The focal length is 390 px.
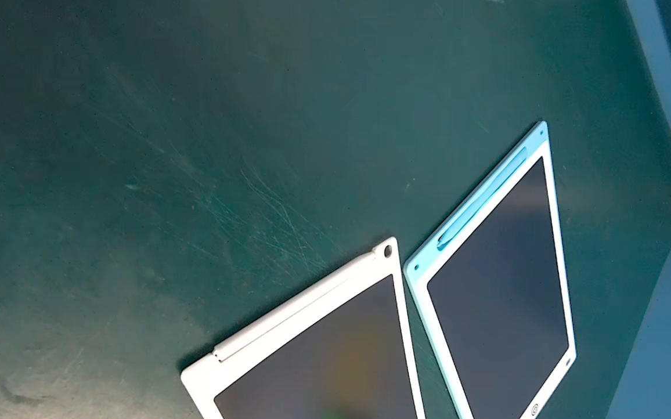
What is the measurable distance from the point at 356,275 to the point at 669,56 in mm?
454

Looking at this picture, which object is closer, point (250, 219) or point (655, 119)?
point (250, 219)

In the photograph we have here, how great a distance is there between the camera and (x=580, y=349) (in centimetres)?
48.7

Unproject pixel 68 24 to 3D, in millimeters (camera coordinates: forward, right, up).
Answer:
(150, -103, 65)

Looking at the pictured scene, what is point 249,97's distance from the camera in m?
0.198

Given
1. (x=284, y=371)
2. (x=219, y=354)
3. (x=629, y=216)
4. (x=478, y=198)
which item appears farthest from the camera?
(x=629, y=216)

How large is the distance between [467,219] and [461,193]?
0.067 ft

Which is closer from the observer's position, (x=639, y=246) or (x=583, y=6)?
(x=583, y=6)

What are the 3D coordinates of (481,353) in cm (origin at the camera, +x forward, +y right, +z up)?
(35.1, 13.0, -12.3)

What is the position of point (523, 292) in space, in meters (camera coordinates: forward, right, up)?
(0.383, 0.176, -0.076)

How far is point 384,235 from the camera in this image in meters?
0.265

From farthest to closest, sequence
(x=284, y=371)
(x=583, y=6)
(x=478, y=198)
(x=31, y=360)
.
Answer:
(x=583, y=6) > (x=478, y=198) > (x=284, y=371) > (x=31, y=360)

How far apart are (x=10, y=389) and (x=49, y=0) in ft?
0.469

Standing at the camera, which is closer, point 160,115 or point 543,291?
point 160,115

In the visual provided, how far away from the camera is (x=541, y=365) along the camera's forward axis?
42.9 cm

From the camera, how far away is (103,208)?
15.9cm

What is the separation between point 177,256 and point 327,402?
0.136 m

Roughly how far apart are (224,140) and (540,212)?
1.016ft

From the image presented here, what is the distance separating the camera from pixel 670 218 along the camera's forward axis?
0.620 meters

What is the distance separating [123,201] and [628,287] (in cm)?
63.5

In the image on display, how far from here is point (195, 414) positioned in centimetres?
18.9

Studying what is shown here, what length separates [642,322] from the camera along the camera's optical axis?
623 mm

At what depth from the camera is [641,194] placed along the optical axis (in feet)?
1.746
